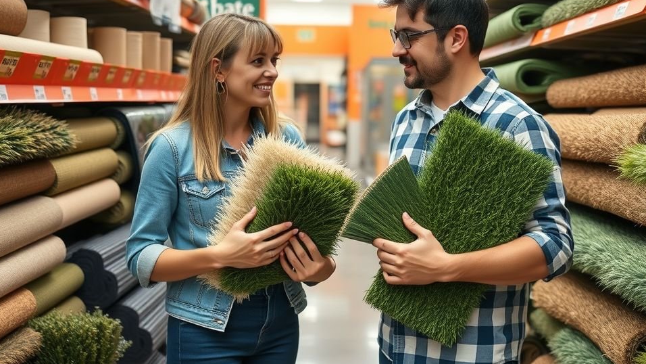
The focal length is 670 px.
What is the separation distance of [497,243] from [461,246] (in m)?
0.07

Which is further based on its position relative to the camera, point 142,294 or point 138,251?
point 142,294

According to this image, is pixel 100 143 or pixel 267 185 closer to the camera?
pixel 267 185

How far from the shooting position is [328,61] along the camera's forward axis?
2116 centimetres

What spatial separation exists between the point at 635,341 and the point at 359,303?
3.85m

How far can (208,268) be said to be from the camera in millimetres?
1563

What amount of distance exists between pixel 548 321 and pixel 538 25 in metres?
1.13

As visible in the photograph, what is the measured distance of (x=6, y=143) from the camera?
5.58 ft

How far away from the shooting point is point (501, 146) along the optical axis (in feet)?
4.36

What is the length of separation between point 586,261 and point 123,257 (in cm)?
174

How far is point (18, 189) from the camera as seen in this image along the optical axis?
6.31ft

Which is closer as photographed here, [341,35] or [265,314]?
[265,314]

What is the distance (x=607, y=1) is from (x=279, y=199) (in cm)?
117

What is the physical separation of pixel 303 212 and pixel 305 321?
358 centimetres

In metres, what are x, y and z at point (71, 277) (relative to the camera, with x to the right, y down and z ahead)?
(-0.86, 0.33, 2.35)

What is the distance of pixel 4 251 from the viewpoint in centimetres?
181

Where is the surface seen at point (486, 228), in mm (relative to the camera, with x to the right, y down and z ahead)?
(336, 95, 1366)

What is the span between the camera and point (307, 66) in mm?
20946

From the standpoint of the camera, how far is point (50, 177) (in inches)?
84.5

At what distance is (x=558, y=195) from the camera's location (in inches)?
56.4

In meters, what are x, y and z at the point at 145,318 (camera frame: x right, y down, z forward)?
(-0.71, 0.54, 2.72)

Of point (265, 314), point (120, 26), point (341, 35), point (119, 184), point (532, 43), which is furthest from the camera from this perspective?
point (341, 35)

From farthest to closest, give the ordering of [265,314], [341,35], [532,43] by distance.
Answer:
[341,35] → [532,43] → [265,314]
